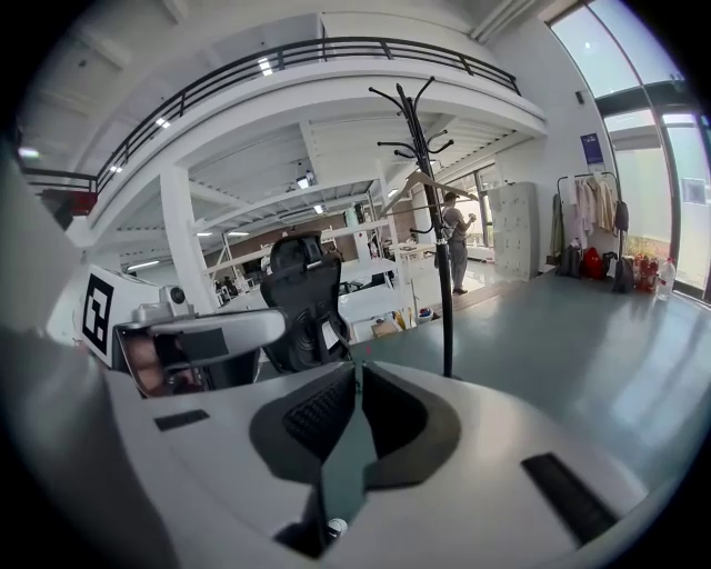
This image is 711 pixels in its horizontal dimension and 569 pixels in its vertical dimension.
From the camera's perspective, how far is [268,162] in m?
2.225

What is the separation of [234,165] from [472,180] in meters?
5.340

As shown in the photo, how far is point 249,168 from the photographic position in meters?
2.173

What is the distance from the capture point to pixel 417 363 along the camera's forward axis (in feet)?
4.112

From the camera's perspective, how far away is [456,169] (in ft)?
12.157

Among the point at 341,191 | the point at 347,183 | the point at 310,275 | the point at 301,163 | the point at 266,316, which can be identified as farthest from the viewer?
the point at 301,163

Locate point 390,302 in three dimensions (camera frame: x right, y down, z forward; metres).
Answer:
(0.352, 0.229, 1.736)

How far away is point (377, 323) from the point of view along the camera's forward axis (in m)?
1.999

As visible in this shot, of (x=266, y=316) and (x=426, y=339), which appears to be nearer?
(x=266, y=316)

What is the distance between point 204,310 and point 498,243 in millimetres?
5015

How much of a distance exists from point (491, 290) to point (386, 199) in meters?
2.333

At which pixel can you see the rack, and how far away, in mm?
(434,222), 668 mm

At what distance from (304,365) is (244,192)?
384.0 cm

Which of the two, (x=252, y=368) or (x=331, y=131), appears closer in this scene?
(x=252, y=368)

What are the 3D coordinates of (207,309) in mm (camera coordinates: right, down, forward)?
(-1593, 302, 1419)

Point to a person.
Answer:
(456, 239)

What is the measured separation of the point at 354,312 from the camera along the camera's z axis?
1.734m

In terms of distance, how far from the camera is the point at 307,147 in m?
1.907

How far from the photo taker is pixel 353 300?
202.4 cm
